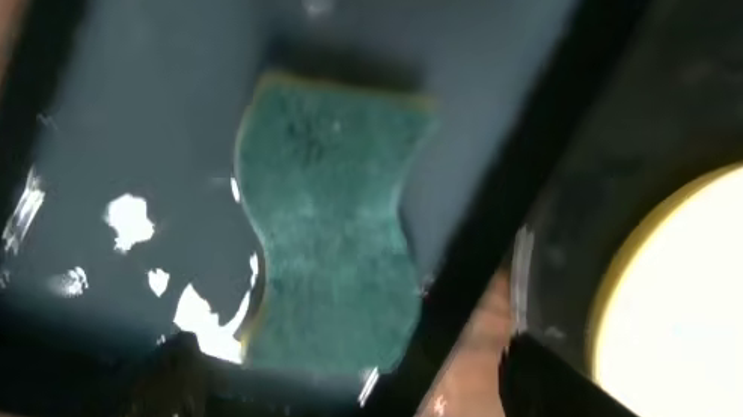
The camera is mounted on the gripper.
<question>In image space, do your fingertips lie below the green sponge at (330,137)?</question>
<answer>Yes.</answer>
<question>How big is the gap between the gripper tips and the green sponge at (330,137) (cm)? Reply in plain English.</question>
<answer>From the end effector fingertips to the green sponge at (330,137) it is 10 centimetres.</answer>
